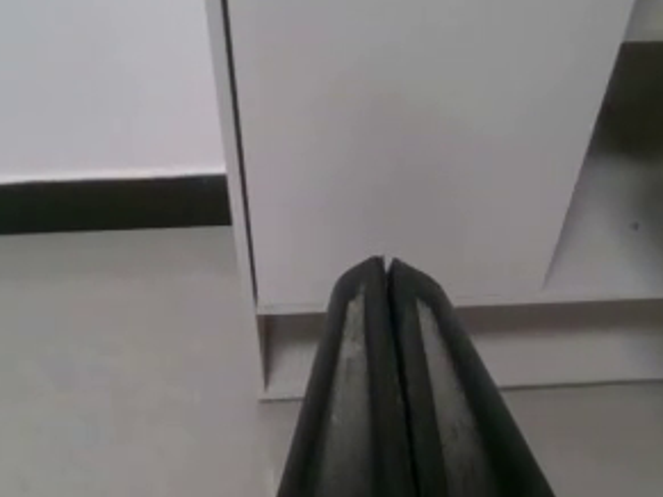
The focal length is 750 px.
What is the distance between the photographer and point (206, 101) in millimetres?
757

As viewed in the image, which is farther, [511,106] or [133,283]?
[133,283]

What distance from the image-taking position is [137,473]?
0.650 meters

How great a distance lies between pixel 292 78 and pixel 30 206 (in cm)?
46.6

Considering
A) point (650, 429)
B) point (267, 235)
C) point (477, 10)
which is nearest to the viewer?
point (477, 10)

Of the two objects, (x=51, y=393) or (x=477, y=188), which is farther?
(x=51, y=393)

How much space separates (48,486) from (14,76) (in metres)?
0.388

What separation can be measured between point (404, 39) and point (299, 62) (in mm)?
63

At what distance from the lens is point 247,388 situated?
711 millimetres

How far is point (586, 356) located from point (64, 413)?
511mm

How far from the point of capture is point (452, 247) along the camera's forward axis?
57.0cm

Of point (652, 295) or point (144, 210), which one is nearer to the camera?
point (652, 295)

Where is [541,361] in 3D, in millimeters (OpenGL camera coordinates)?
(207, -113, -730)

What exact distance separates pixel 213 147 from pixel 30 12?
21.0cm

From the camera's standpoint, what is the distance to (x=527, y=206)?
0.549 metres

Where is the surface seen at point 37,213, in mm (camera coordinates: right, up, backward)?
(-323, 37, -818)

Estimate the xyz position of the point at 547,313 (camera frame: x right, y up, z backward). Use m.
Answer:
(0.219, -0.067, -0.754)

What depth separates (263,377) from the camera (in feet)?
2.182

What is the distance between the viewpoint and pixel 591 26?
0.456 m

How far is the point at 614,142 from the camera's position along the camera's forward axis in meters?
0.743

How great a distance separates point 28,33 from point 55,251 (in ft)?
0.767

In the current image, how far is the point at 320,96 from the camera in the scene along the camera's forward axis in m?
0.471

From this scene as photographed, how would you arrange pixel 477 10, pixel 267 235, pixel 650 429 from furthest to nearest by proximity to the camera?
1. pixel 650 429
2. pixel 267 235
3. pixel 477 10
